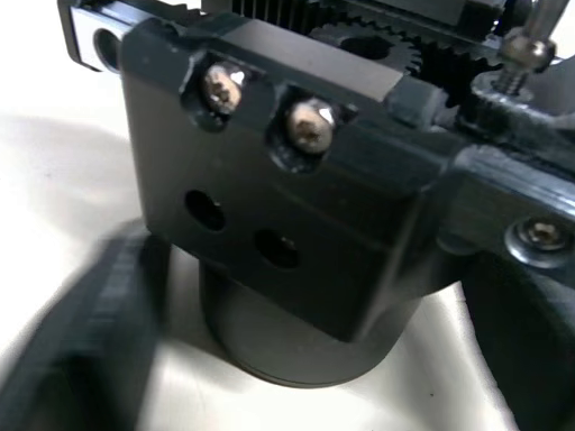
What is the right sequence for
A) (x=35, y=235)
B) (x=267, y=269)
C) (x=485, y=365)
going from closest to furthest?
(x=267, y=269), (x=485, y=365), (x=35, y=235)

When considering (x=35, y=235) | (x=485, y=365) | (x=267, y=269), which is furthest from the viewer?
(x=35, y=235)

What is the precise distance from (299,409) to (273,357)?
0.063 ft

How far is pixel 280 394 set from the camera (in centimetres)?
9.0

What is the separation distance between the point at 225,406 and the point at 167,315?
0.073ft

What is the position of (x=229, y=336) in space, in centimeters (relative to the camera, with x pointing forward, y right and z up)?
(7.9, -1.0, -2.1)

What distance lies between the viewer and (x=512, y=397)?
0.228 ft

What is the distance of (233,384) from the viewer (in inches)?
3.54

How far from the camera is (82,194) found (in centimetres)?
11.6

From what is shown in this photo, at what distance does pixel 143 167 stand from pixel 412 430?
0.238 ft

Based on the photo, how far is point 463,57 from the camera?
0.06m

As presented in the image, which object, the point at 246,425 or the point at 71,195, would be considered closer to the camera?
the point at 246,425

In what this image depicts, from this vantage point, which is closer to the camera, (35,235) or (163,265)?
(163,265)

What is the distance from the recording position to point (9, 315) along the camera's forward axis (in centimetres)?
9.2

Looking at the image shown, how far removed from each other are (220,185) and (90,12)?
3.5 cm

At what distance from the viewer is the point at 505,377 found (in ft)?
0.23

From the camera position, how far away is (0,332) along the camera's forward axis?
89 millimetres

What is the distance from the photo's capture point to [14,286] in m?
0.10

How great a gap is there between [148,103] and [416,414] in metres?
0.08

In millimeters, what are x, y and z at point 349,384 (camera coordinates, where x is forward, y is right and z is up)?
(93, 13, -35)

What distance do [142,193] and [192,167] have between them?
0.01 meters

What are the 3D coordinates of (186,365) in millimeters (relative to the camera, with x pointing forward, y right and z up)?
(91, -20, -30)
